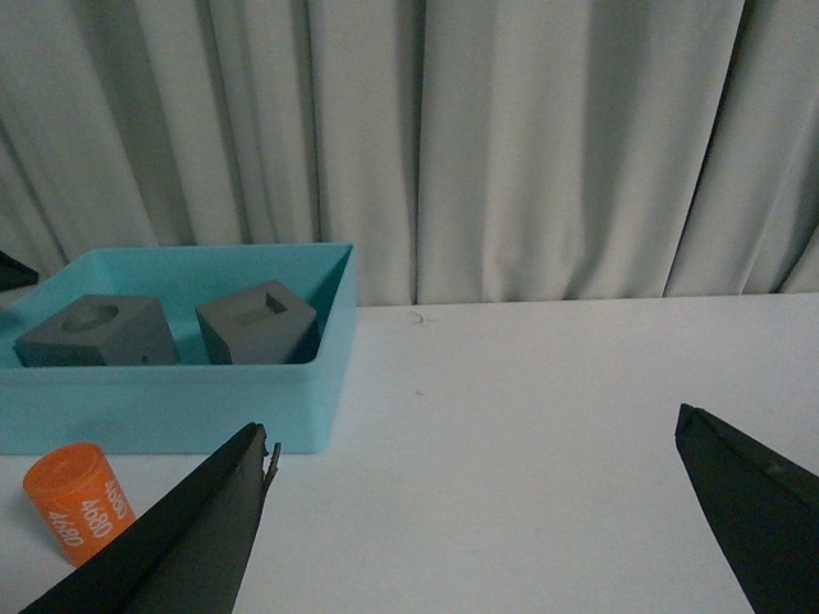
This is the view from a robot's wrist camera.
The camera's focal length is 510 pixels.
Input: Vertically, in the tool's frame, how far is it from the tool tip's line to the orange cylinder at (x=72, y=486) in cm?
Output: 18.9 down
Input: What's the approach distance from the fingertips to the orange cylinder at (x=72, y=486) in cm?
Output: 14.8
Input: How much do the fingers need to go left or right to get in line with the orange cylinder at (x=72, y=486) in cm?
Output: 22.6 left
